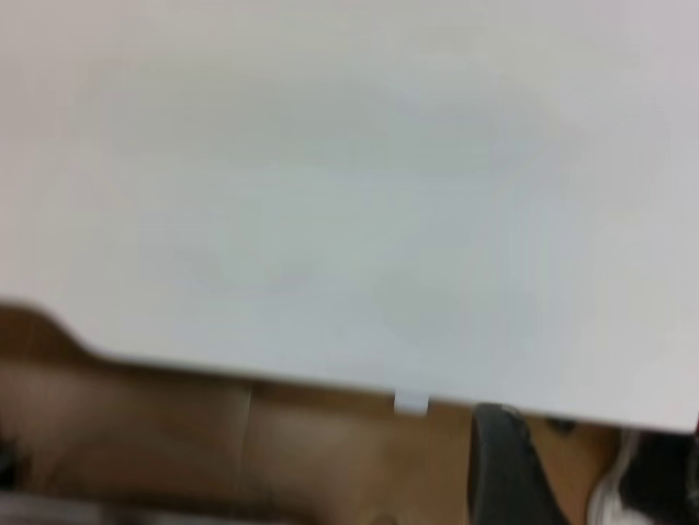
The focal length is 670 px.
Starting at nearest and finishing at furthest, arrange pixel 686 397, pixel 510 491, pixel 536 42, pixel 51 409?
pixel 510 491
pixel 686 397
pixel 536 42
pixel 51 409

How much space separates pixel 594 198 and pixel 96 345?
0.34 metres

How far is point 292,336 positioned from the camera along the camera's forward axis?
1.403 feet

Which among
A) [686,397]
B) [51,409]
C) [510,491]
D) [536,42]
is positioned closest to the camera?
[510,491]

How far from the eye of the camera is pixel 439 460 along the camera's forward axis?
82.6cm

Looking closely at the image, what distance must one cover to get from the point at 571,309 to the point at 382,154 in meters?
0.16

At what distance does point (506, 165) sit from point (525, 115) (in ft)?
0.12

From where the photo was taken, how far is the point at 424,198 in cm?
44.6

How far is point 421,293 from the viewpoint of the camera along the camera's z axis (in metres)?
0.43

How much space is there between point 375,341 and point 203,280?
0.12 metres

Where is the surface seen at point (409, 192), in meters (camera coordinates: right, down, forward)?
(0.040, -0.047, 0.447)

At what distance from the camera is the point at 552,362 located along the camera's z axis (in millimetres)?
428

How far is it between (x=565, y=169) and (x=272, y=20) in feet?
0.73

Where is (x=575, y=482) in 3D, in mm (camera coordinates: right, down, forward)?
(293, 286, 873)

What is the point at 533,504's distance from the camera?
91 mm

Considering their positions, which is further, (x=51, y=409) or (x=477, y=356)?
(x=51, y=409)

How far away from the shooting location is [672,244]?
1.459ft

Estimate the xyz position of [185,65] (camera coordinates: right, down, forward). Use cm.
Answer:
(-11.1, -13.4, 45.7)

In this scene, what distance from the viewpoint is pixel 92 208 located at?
440 mm

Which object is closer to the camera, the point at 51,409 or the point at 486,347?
the point at 486,347

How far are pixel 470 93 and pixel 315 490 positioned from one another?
54.4cm

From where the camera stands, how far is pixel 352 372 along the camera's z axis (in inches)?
16.69

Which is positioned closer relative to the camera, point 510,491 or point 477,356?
point 510,491
